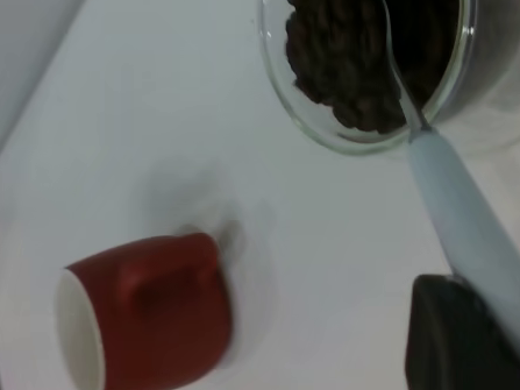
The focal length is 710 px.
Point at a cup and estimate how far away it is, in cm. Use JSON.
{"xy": [142, 306], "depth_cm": 39.2}
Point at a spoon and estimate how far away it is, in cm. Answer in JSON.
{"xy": [481, 254], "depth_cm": 11.9}
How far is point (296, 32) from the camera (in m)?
0.233
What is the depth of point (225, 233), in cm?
42.5
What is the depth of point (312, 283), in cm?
36.1
